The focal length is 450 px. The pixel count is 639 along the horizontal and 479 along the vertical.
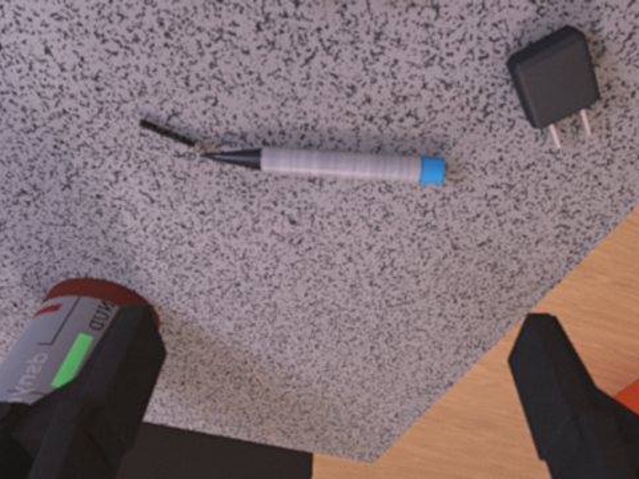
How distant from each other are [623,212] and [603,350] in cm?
145.4

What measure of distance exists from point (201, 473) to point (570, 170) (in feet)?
1.83

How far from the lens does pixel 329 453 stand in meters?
0.41

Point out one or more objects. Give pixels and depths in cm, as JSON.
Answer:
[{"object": "marker", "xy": [336, 164], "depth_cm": 20.3}, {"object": "bolt", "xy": [172, 135], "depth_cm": 20.6}, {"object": "plug", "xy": [555, 79], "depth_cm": 17.0}]

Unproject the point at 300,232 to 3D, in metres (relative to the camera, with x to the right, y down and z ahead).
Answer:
(-0.010, -0.004, 0.245)

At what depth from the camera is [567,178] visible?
0.22 m

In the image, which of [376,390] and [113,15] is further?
[376,390]

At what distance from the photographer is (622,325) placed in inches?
52.27

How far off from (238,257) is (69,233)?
92 millimetres

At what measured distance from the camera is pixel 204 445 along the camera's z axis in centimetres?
60.0

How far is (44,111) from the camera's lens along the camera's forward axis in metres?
0.21

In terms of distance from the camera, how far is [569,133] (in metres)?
0.20

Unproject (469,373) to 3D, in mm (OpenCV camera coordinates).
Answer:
(513, 457, 1518)

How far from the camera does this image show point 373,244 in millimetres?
248

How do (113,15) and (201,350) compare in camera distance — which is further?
(201,350)

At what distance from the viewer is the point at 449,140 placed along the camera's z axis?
20.5 cm

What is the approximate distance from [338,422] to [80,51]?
319 millimetres

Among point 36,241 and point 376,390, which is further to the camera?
point 376,390
